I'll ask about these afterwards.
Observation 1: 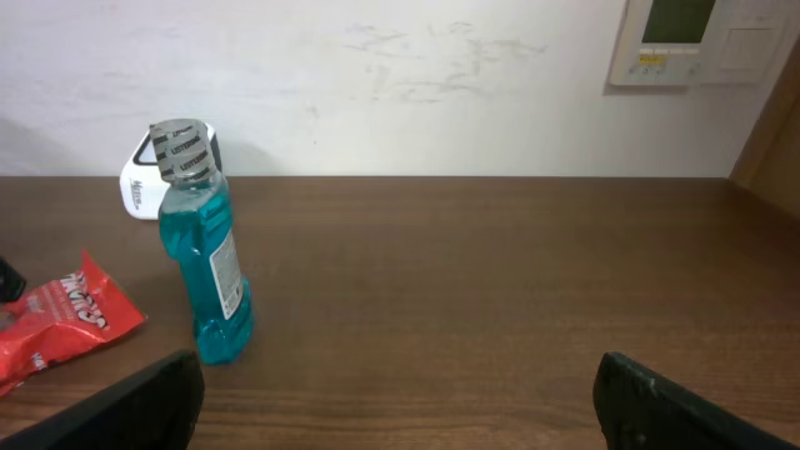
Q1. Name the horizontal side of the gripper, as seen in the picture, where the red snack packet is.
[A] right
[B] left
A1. B

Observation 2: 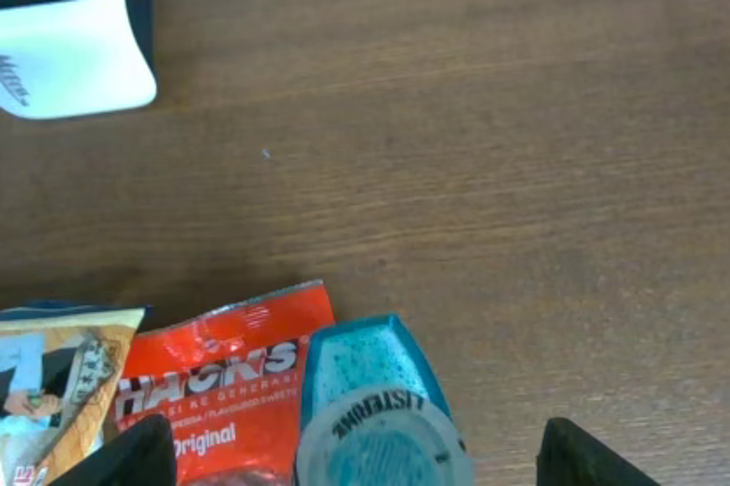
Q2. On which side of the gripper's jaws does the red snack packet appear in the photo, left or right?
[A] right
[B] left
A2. B

